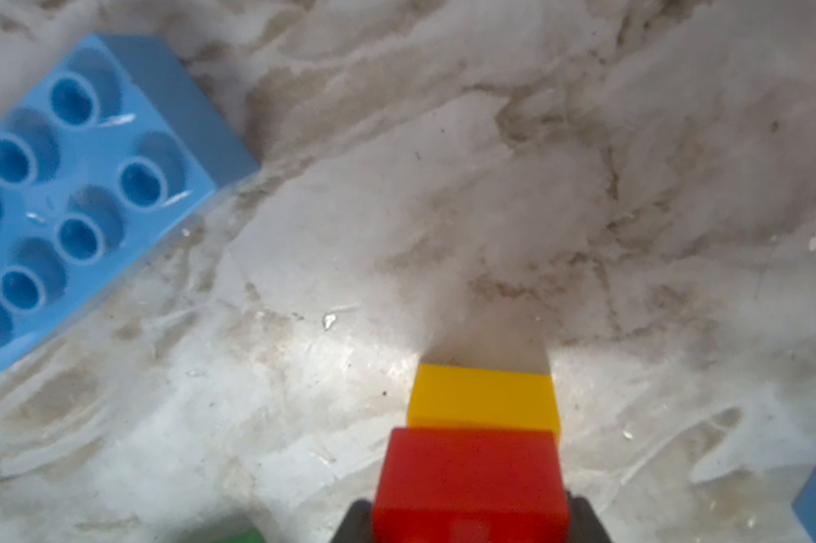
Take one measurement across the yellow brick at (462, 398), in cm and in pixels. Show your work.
Actual size ≈ 3.1 cm
Endpoints: (411, 392), (557, 411)
Size in the image = √((557 - 411)² + (411 - 392)²) = 147 px
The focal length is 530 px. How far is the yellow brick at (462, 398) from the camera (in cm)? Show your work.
Distance = focal length · actual size / size in the image = 530 · 3.1 / 147 = 11.2 cm
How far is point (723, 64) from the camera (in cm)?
10.5
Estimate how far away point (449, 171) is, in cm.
11.3
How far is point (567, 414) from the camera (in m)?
0.128
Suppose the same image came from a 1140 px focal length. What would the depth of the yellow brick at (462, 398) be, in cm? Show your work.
Distance = focal length · actual size / size in the image = 1140 · 3.1 / 147 = 24.0 cm
